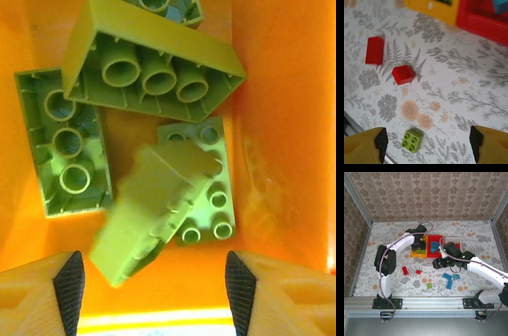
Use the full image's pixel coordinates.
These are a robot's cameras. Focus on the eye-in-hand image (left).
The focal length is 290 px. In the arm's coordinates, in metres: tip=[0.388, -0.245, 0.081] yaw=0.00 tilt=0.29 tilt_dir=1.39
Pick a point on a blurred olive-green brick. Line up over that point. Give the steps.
Blurred olive-green brick: pixel (145, 220)
Going straight down, the gripper lands at: (152, 243)
Error right in the image ~ -0.002 m
Error up in the image ~ 0.009 m
Image right, in the arm's axes = (cos(yaw), sin(yaw)) = (cos(0.00), sin(0.00)) = (1.000, 0.000)
Image up, in the arm's axes = (-sin(yaw), cos(yaw)) = (0.000, 1.000)
Move = error right * image right + error up * image up = -0.002 * (1.000, 0.000) + 0.009 * (0.000, 1.000) = (-0.002, 0.009) m
New position = tip + move = (0.388, -0.245) + (-0.002, 0.009) = (0.386, -0.236) m
Length of the move = sqrt((-0.002)**2 + 0.009**2) = 0.009 m
Lined up to begin with (within 0.02 m)? 0.009 < 0.02, so yes
